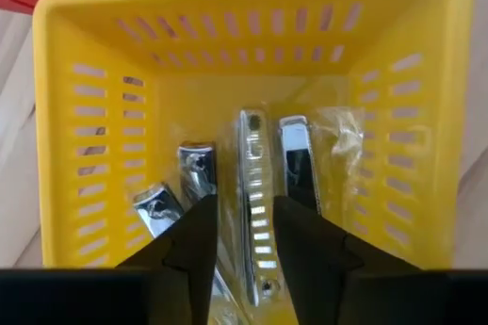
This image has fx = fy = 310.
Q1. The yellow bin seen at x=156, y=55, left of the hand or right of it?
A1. Left!

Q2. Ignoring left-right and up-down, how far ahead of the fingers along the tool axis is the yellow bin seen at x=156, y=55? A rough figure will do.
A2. The yellow bin seen at x=156, y=55: 2 cm.

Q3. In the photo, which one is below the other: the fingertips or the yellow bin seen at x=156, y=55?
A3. The fingertips appear below the yellow bin seen at x=156, y=55 in the photo.

